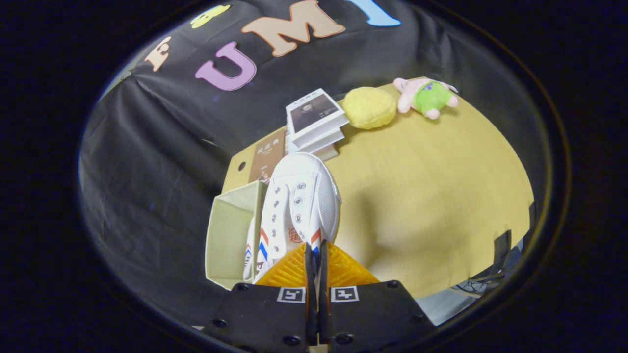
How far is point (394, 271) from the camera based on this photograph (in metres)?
0.26

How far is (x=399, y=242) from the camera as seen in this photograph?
286mm

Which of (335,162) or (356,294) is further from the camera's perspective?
(335,162)

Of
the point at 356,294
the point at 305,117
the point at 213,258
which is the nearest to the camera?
the point at 356,294

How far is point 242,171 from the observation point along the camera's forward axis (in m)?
0.71

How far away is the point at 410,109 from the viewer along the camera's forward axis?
1.354 feet

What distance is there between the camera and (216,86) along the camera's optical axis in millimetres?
569

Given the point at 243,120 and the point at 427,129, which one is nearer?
the point at 427,129

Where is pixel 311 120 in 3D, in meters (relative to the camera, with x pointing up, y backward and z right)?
(0.207, -0.433, -0.018)

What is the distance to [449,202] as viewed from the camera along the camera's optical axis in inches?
10.33

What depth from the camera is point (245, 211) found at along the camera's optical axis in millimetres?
482

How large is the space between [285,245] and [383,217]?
261 mm

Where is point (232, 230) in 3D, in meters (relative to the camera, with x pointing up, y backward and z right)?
(-0.164, -0.413, -0.254)

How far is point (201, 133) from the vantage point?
31.01 inches

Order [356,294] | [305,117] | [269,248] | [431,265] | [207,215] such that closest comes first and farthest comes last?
[356,294]
[269,248]
[431,265]
[305,117]
[207,215]

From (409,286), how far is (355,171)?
352mm

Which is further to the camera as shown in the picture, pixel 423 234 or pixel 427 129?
pixel 427 129

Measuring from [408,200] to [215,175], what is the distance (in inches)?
40.14

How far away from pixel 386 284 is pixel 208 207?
3.310ft

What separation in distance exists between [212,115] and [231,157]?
0.36 m

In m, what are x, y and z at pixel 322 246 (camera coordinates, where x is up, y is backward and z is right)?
(-0.062, -0.126, 0.004)

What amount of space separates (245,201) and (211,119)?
72.9 cm

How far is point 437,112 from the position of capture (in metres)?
0.31
